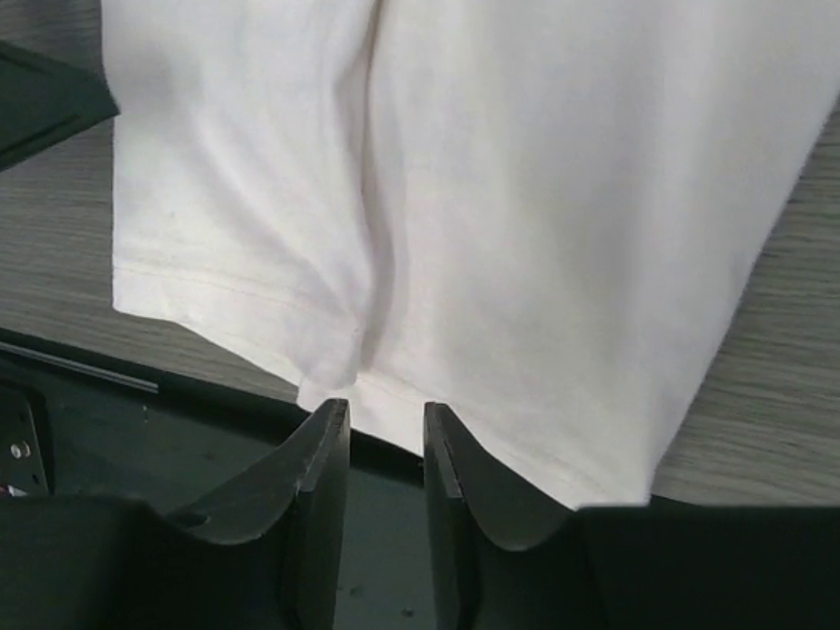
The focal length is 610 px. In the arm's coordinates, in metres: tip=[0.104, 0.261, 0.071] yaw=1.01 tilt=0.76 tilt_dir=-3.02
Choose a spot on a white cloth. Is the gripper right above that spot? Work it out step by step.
White cloth: at (493, 197)
Where the gripper would land: (480, 355)
Gap right in the image ≈ 0.001 m
Gap up in the image ≈ 0.050 m
Image right, in the arm's axes = (cos(yaw), sin(yaw)) = (cos(1.01), sin(1.01)) = (0.532, 0.847)
Image up, in the arm's axes = (-sin(yaw), cos(yaw)) = (-0.847, 0.532)
Move = gap right * image right + gap up * image up = 0.001 * (0.532, 0.847) + 0.050 * (-0.847, 0.532) = (-0.042, 0.027) m
Target = tip + move = (0.104, 0.261) + (-0.042, 0.027) = (0.062, 0.288) m
Distance to move = sqrt((-0.042)^2 + 0.027^2) = 0.050 m
Lined up (within 0.02 m)? 0.050 >= 0.02, so no
